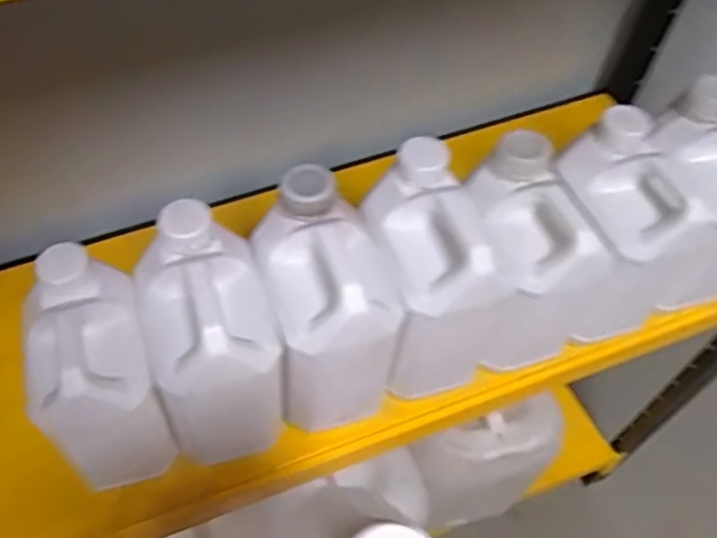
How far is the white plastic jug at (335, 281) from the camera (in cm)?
61.0
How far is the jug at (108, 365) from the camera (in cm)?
60.6
